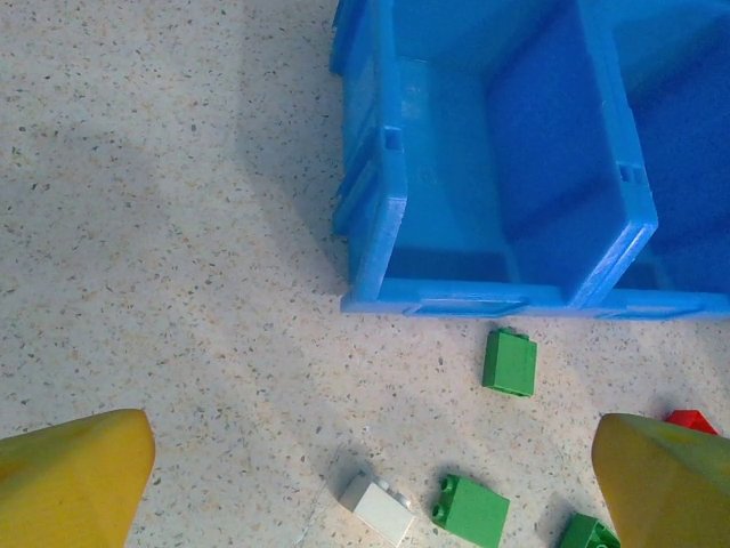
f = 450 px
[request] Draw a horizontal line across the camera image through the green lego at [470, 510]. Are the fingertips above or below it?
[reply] The fingertips appear above the green lego at [470, 510] in the camera image.
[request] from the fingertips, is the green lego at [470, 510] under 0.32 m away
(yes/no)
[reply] yes
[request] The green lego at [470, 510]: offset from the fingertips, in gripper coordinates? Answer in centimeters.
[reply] In the gripper frame, the offset from the fingertips to the green lego at [470, 510] is 6.1 cm to the right, 17.8 cm down and 10.8 cm forward.
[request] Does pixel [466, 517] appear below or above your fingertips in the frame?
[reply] In the frame, pixel [466, 517] is below the fingertips.
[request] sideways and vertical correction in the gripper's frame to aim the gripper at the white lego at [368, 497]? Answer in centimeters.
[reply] To center the white lego at [368, 497] on the tool axis, the gripper moves 0.1 cm to the left and 14.3 cm down.
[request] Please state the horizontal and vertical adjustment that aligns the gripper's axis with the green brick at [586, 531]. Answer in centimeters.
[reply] Shift 14.1 cm to the right and 20.7 cm down.
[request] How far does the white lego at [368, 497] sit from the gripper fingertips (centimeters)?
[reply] Something like 16.9 cm.
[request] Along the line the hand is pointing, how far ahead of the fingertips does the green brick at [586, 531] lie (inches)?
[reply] It's 4.5 in.
